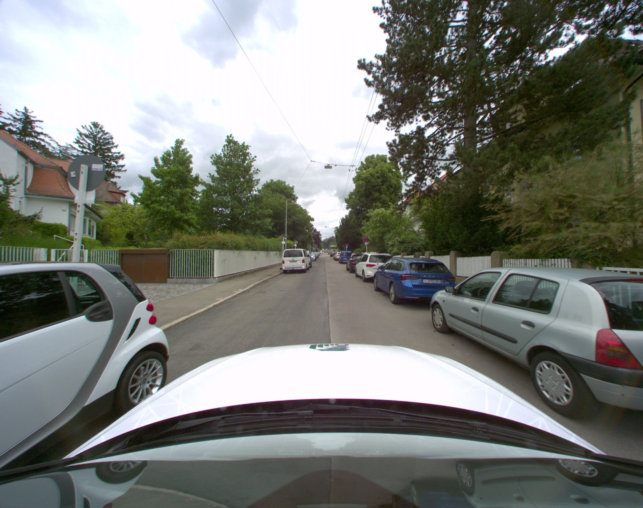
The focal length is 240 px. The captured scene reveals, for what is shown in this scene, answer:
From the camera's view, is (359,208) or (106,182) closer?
(106,182)

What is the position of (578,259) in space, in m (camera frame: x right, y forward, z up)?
(5.89, 5.61, -0.16)

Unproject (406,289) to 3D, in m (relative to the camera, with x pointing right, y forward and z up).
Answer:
(2.30, 6.87, -1.04)

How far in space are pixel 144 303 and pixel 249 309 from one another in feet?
14.5

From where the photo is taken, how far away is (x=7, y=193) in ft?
44.3

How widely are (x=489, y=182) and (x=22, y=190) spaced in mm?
28066

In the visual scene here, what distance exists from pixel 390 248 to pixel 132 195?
63.4 ft

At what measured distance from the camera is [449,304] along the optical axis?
4436 mm

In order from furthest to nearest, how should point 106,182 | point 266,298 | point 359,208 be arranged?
point 359,208 > point 266,298 > point 106,182

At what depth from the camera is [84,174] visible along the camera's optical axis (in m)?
3.84

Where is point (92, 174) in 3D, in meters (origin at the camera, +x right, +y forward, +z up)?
(-3.73, 3.85, 1.24)

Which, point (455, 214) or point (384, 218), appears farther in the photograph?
point (384, 218)

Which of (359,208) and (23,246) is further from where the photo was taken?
(359,208)

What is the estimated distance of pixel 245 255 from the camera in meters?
17.0

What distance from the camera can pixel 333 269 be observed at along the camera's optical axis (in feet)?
75.0

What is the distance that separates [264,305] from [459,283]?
5.29m

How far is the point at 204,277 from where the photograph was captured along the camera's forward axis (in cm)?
1243

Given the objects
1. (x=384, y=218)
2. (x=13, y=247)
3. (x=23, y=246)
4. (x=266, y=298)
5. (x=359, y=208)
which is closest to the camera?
(x=266, y=298)

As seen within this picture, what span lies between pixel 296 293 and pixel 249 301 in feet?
6.51

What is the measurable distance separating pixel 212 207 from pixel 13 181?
12.6 metres

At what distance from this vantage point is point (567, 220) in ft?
22.2

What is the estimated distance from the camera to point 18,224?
530 inches

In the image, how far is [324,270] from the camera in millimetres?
20930
